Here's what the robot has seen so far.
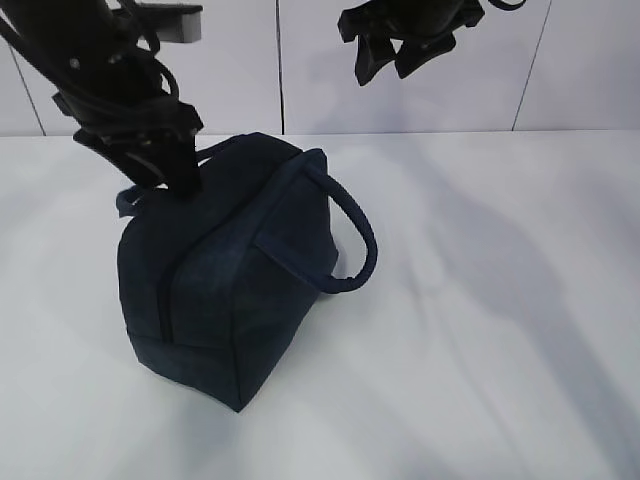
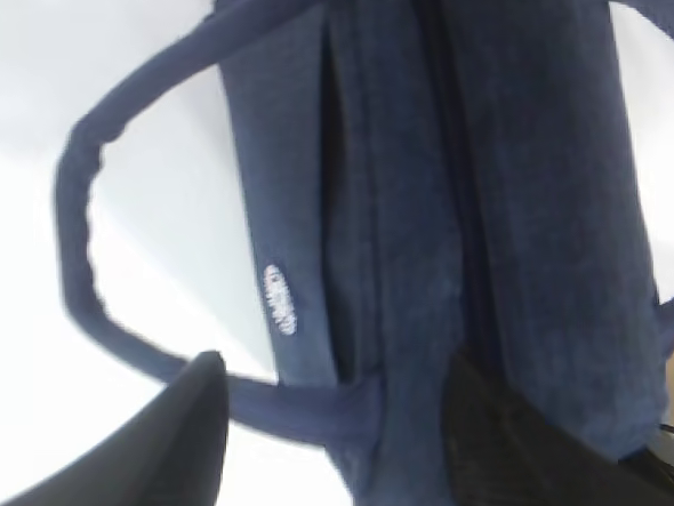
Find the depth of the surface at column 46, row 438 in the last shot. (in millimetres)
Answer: 317 mm
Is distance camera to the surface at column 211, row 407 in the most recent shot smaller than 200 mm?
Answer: yes
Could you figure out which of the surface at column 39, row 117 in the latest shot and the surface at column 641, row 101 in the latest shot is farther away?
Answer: the surface at column 641, row 101 in the latest shot
